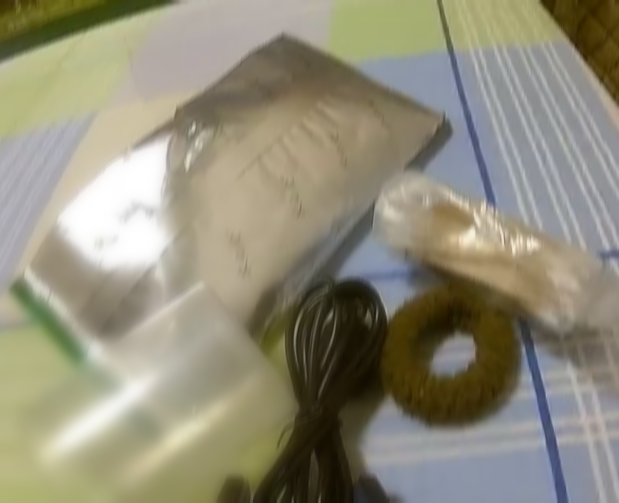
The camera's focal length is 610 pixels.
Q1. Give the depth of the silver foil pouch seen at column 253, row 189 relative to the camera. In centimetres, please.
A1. Roughly 21.7 cm from the viewpoint.

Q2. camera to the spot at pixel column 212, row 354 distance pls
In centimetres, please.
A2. It's roughly 17.7 cm from the lens.

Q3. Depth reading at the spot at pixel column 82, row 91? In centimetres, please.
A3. Estimated at 40.1 cm.

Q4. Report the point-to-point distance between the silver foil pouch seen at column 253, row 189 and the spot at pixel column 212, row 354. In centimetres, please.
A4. ~6.6 cm

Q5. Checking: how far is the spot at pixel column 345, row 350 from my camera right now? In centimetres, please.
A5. Depth: 18.1 cm.

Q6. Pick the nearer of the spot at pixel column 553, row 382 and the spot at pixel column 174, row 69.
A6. The nearer one is the spot at pixel column 553, row 382.

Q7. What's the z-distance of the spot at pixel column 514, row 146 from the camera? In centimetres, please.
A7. Estimated at 27.0 cm.

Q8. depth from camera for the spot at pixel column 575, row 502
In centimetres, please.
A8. Approximately 15.2 cm.

